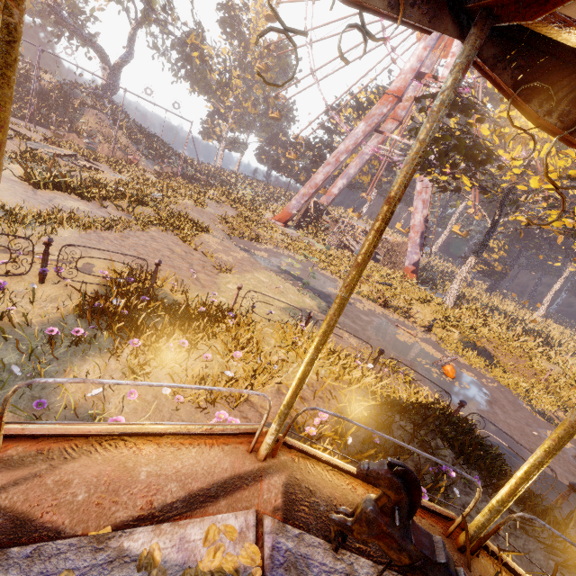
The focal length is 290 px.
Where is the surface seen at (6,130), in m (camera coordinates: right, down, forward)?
(-1.12, -0.62, 1.15)

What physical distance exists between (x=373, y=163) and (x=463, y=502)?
137ft

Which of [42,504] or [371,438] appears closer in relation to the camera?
[42,504]

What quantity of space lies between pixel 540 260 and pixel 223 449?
8405 cm

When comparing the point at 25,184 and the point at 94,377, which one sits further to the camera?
the point at 25,184

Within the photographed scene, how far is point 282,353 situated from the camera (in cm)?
623

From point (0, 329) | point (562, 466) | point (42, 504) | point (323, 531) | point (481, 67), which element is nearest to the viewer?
point (42, 504)

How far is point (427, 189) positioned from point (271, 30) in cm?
2961

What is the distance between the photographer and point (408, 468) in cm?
178

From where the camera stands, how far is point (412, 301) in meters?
18.1

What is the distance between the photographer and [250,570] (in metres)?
1.85

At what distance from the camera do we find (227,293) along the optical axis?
8.84 metres

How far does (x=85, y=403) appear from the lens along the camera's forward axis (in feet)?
13.5

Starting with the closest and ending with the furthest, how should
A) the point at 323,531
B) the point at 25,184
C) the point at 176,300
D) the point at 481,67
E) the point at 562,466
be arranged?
the point at 481,67 < the point at 323,531 < the point at 176,300 < the point at 562,466 < the point at 25,184

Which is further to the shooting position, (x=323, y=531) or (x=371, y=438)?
(x=371, y=438)

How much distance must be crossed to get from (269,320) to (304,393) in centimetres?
301

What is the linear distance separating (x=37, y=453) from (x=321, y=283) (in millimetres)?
15727

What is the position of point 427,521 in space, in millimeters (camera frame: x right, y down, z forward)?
(1292, 2156, 2658)

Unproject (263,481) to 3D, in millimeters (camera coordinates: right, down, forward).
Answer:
(-206, 1604, 2393)

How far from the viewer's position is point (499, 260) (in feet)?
145

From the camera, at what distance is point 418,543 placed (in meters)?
1.81

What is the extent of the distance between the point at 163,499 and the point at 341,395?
3.83 metres

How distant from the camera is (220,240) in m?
14.5
